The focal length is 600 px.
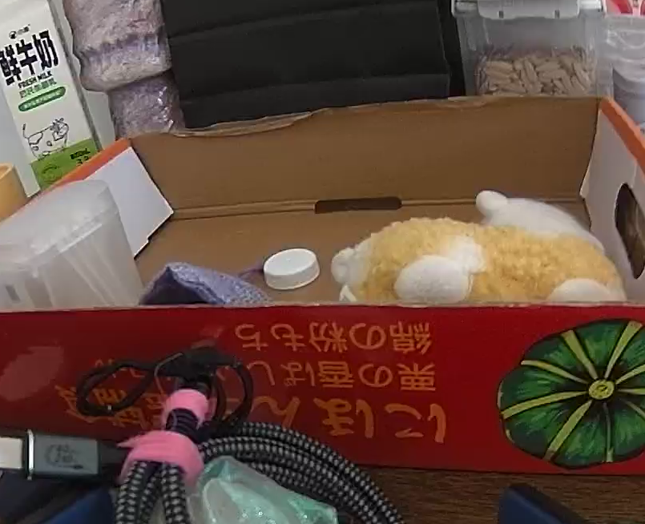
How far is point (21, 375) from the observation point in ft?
0.731

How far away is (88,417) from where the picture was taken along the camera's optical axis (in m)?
0.226

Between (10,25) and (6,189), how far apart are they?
8.51 inches

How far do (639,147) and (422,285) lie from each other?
0.467 ft

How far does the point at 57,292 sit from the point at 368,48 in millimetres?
335

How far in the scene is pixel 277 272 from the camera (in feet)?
1.046

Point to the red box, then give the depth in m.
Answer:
[323,377], 0.180 m

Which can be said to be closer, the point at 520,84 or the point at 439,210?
the point at 439,210

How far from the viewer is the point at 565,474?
0.180 m

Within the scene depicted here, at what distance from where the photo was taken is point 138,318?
18.5 cm

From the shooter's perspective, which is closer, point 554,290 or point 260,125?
point 554,290

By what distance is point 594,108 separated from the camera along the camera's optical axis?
324mm

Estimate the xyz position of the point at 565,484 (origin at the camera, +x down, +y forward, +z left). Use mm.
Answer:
(72, 177, -82)

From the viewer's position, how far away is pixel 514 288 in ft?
0.603

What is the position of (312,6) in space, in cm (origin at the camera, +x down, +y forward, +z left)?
(-21.8, 47.5, 0.8)

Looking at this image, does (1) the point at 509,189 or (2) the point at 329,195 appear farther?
(2) the point at 329,195

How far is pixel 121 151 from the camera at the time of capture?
407 mm

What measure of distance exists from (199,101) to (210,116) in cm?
1.9
